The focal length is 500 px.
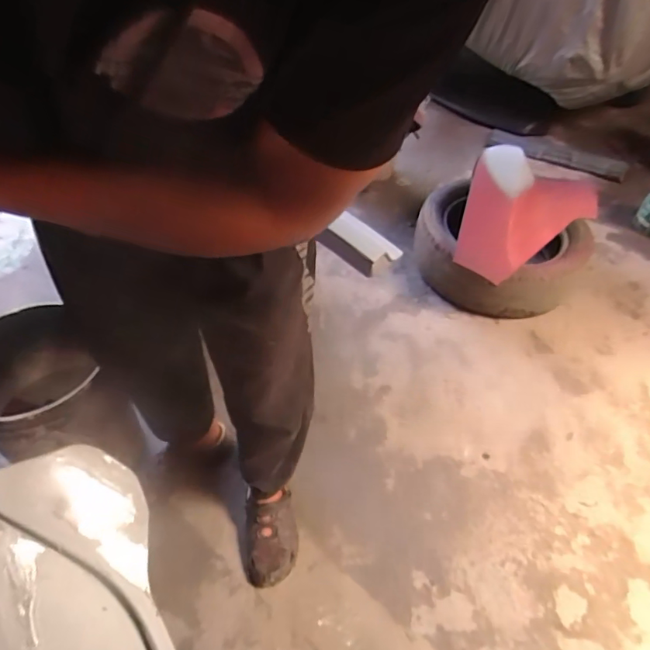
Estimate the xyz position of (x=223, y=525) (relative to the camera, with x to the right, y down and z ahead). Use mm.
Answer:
(-228, 452, 1118)

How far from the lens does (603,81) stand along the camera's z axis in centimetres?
203.3

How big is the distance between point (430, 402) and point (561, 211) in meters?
0.697

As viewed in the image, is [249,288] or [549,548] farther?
[549,548]

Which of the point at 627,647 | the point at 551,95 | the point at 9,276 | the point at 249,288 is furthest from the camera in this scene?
the point at 551,95

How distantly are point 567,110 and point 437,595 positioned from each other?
2.182m

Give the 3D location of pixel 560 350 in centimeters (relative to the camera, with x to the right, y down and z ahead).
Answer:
(72.3, 7.7, 152.1)

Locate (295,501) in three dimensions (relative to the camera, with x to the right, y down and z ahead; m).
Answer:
(-0.067, 0.405, 1.138)

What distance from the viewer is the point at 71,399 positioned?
912 millimetres

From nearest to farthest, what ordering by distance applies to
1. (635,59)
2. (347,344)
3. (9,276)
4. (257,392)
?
1. (257,392)
2. (347,344)
3. (9,276)
4. (635,59)

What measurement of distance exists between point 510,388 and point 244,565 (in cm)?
83.5

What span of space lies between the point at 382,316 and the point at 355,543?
0.703 metres

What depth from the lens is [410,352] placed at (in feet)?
4.842

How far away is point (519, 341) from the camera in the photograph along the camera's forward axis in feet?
4.950

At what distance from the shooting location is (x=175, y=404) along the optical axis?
1167 millimetres

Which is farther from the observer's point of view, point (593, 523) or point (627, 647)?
point (593, 523)

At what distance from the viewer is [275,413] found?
80.0 cm

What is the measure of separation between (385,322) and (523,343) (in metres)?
0.426

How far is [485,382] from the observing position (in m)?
1.396

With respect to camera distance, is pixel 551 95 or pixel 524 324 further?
pixel 551 95

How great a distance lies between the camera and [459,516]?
1126 mm

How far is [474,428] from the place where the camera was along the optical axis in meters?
1.281

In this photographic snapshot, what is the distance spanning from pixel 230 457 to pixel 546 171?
1.830 m
